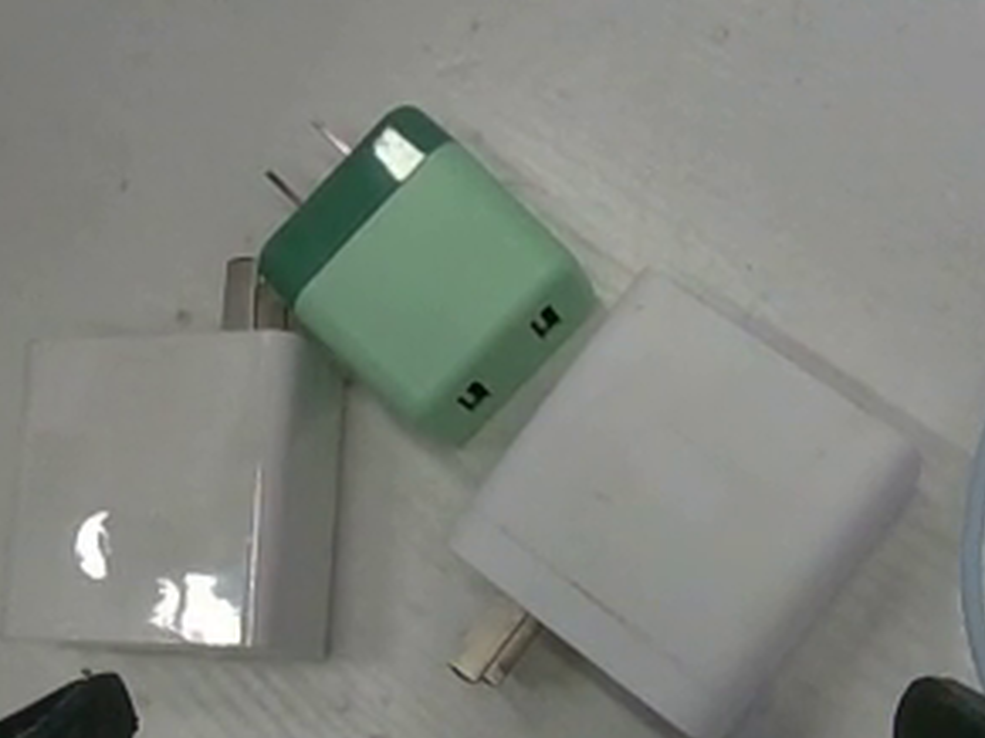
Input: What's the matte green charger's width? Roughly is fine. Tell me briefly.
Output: Looks like 49 millimetres.
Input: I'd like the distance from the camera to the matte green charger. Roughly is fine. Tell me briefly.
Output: It's 225 millimetres away.
